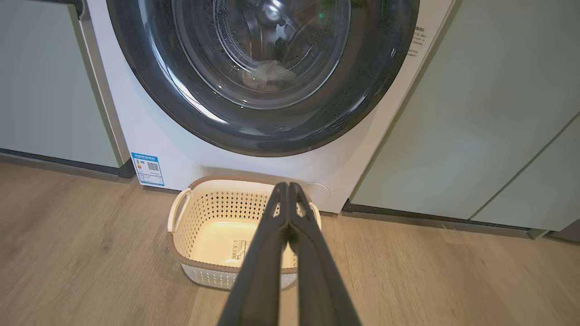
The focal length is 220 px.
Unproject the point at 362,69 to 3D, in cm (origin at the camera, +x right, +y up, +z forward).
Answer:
(12.4, 15.0, 37.8)

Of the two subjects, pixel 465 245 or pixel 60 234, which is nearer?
pixel 60 234

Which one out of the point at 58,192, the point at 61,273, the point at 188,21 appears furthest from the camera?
the point at 58,192

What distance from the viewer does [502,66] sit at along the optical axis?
1.297ft

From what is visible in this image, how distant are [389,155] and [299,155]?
216mm

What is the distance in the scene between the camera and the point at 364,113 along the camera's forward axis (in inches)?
16.44

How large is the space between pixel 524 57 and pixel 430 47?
18.9cm

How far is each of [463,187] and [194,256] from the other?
73.2 centimetres

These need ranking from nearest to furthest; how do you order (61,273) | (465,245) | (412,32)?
(412,32), (61,273), (465,245)

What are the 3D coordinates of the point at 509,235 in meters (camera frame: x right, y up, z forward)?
(0.835, -0.299, 0.807)

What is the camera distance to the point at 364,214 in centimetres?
74.5

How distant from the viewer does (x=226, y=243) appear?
570 mm

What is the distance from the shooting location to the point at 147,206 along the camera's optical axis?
631 mm

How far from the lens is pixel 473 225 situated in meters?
0.793

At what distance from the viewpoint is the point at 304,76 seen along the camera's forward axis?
0.427 metres

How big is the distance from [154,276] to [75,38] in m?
0.509

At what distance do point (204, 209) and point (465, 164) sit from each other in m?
0.678

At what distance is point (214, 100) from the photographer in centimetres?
44.8

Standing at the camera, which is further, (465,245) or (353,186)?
(465,245)

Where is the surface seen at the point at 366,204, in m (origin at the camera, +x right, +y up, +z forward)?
(0.225, -0.142, 0.655)

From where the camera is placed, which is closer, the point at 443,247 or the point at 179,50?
the point at 179,50

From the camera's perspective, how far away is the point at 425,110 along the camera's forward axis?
45.7 cm

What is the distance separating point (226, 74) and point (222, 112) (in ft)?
0.252
